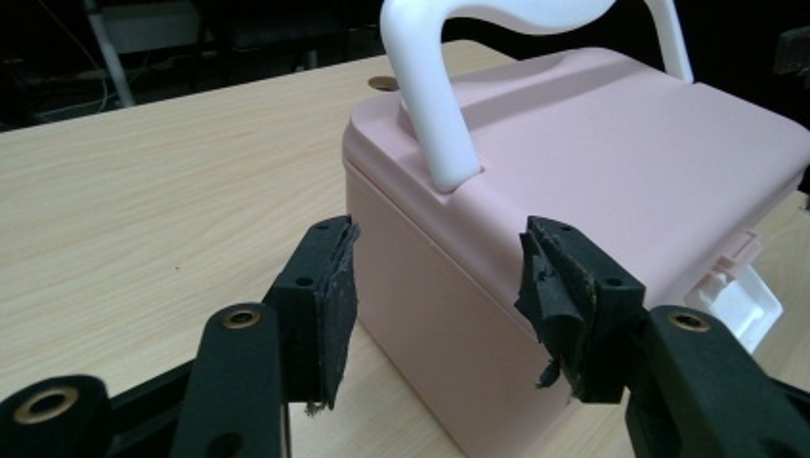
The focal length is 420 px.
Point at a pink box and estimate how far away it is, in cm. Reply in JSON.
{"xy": [629, 153], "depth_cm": 17.6}
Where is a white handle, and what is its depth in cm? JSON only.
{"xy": [411, 20], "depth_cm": 14.1}
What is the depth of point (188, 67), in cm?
184.0
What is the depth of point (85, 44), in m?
1.59
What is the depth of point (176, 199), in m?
0.35
